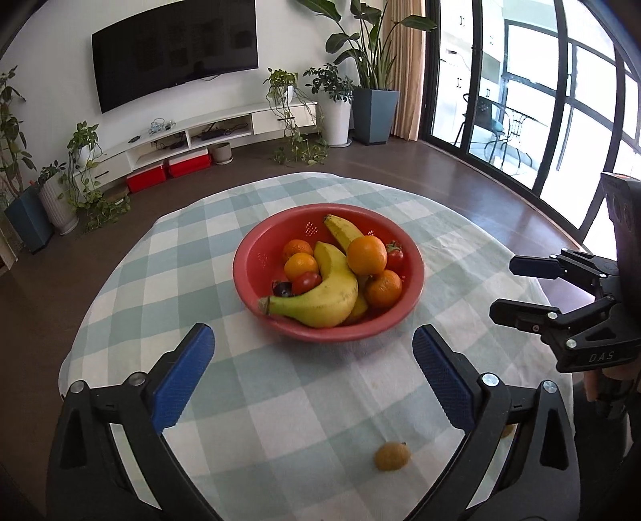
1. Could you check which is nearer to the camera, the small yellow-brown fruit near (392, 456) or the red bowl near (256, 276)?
The small yellow-brown fruit is nearer.
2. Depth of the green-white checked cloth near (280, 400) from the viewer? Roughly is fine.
It's 193mm away.
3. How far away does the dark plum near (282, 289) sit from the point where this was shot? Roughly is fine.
Around 253mm.
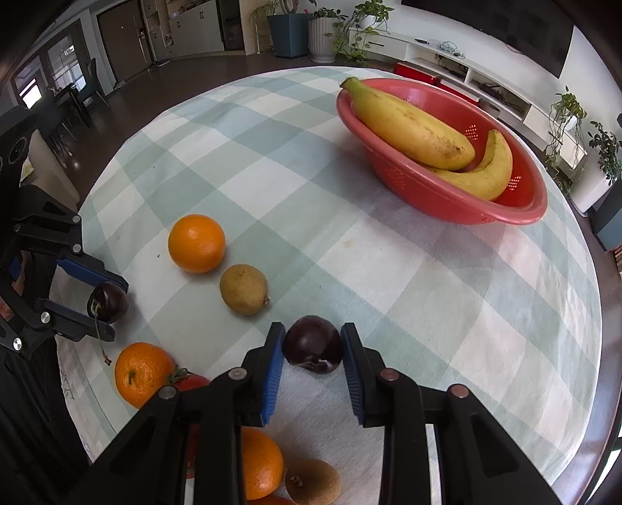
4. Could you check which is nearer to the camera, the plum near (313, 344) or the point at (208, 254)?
The plum near (313, 344) is nearer.
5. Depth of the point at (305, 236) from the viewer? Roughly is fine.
It's 157mm away.
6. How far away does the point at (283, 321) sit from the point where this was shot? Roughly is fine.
Around 132mm.
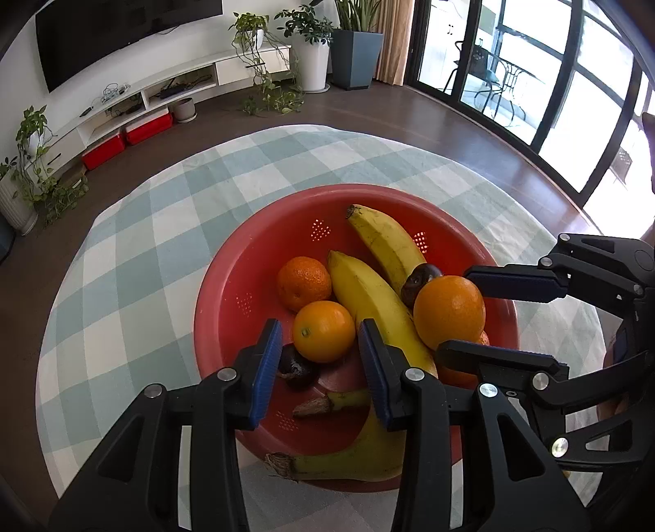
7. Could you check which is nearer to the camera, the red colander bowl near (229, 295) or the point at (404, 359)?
The point at (404, 359) is nearer.
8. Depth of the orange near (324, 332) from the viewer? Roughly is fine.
It's 131mm away.
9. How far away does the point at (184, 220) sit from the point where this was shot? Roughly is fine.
Around 239mm.
